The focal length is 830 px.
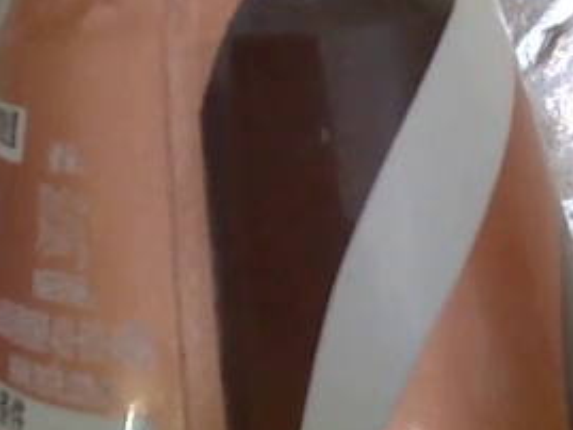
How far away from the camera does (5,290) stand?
2.40 inches

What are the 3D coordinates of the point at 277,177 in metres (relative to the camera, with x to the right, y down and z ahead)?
(-0.001, -0.003, 0.056)

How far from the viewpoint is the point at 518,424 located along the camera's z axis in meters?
0.060

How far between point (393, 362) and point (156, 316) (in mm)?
16

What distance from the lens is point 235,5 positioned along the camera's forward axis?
2.19 inches

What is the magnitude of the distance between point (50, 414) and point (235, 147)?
2.3 centimetres

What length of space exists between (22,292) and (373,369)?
0.083ft

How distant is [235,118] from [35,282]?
1.9cm

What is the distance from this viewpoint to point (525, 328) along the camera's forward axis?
0.061 meters

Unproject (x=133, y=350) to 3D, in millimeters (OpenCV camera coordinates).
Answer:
(-10, 9, 57)

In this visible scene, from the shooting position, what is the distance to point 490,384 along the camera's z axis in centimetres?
5.9

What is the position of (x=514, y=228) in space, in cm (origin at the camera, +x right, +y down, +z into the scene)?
(1.7, 0.1, 6.1)

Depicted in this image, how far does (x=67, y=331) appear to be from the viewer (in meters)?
0.058

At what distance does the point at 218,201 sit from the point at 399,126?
0.044ft

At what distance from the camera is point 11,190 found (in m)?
0.061

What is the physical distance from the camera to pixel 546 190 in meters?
0.065

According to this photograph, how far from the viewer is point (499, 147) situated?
61 mm
